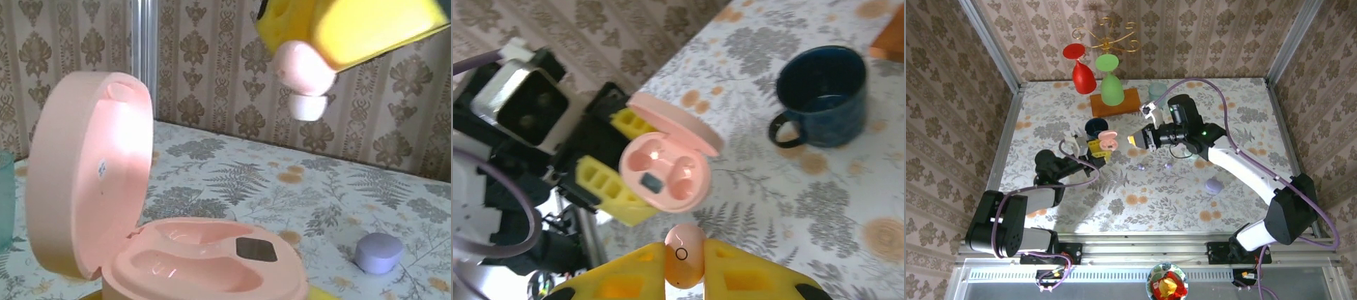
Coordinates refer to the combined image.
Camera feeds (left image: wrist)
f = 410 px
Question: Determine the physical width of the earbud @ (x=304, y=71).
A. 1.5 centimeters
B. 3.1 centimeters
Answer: A

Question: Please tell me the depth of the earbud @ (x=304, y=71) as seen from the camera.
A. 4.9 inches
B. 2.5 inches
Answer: A

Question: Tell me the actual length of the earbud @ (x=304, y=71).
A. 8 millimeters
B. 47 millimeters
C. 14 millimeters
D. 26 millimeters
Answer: D

